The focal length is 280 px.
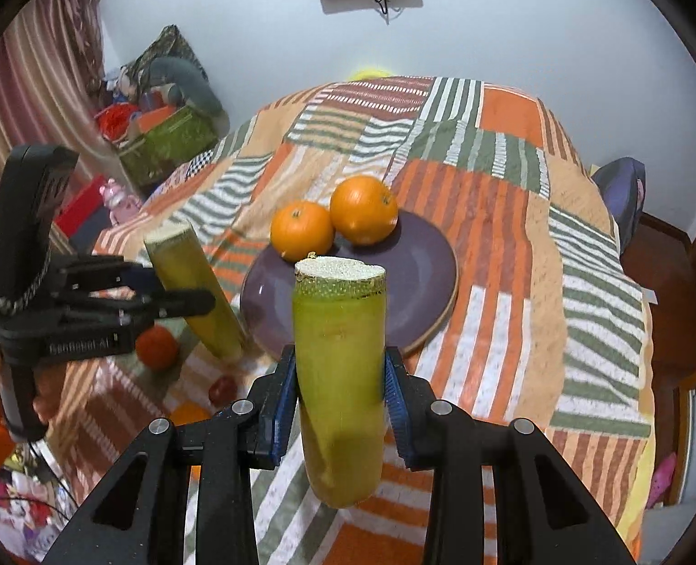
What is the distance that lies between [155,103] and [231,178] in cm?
126.4

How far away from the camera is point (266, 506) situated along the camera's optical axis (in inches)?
5.46

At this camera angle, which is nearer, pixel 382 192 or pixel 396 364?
pixel 396 364

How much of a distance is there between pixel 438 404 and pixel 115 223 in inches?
44.55

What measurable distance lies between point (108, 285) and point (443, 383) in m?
0.251

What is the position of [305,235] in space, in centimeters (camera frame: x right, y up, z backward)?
(-3.9, 4.4, -25.4)

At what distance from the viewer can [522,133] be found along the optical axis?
0.346 metres

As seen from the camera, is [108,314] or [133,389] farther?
[133,389]

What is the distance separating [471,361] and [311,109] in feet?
1.533

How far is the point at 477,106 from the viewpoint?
391 millimetres

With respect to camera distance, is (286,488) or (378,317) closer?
(378,317)

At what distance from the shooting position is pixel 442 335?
197 mm

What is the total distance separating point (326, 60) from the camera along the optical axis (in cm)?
97.9

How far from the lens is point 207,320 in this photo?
0.177m

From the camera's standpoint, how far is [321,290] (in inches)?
3.52

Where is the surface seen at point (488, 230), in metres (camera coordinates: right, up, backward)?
(0.147, 0.054, -0.265)

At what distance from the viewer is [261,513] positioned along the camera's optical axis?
0.443 feet

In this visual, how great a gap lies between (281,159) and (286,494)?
428 mm

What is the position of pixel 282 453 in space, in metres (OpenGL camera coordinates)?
(-0.019, -0.051, -0.071)

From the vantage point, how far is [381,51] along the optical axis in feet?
2.902

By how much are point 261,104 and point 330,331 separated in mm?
1576

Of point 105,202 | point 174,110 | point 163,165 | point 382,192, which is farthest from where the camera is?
point 174,110

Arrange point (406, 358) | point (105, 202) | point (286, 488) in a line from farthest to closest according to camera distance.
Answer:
1. point (105, 202)
2. point (406, 358)
3. point (286, 488)
